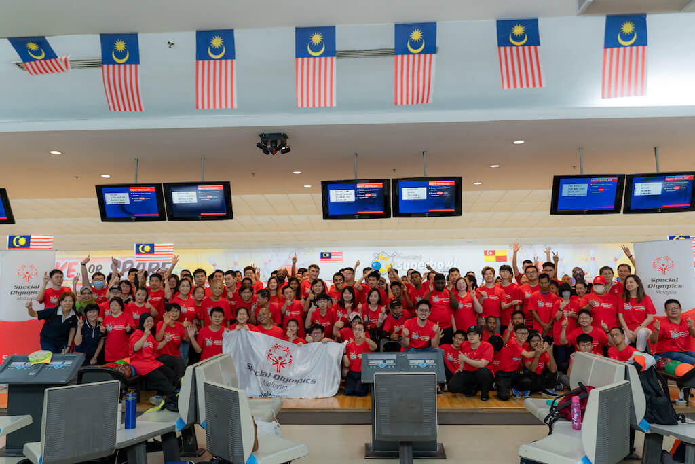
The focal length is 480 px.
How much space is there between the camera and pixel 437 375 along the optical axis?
4.49 metres

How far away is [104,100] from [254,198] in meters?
5.71

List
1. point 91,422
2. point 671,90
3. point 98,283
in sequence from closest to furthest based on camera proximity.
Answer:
point 91,422 → point 671,90 → point 98,283

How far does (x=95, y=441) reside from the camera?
10.8 feet

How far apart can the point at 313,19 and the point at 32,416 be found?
14.6 ft

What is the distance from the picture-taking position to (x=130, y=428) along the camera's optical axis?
12.0 feet

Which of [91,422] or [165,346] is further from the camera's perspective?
[165,346]

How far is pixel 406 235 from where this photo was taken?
1534cm

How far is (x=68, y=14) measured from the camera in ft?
13.5

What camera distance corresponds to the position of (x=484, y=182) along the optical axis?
26.6ft

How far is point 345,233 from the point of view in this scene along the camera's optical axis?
15094 mm

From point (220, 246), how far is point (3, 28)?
41.6 feet

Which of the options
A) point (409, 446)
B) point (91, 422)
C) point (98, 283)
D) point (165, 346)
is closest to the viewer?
point (91, 422)

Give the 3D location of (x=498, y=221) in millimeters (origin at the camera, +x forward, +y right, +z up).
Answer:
(13617, 4309, 290)

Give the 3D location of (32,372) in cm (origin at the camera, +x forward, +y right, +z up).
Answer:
(427, -282, -126)

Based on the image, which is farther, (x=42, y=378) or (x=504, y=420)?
(x=504, y=420)

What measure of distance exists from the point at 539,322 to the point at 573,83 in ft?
11.1

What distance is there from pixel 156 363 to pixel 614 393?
479cm

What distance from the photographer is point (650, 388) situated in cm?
385

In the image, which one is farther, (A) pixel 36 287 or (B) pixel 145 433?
(A) pixel 36 287

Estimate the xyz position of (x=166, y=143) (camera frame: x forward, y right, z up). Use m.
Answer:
(5.70, -2.16, 1.06)

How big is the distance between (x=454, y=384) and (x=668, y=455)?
2.55m

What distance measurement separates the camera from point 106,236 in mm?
15711
